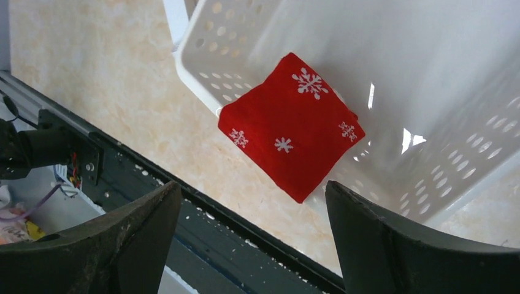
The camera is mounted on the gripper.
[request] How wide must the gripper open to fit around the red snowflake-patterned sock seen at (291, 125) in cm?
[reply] 7.3
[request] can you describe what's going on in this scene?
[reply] a white plastic basket with small holes sits on a light tabletop, with a red snowflake-patterned cloth item draped over its rim. two dark gripper fingers reach in from the bottom of the view. some black equipment is at the left, near the table's dark edge.
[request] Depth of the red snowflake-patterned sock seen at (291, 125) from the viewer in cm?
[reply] 17.3
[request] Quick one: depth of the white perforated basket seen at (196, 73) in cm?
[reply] 20.9
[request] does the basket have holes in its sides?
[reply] yes, lots of small ones
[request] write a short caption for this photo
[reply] a red snowflake-patterned cloth item hangs over the edge of a white plastic basket.
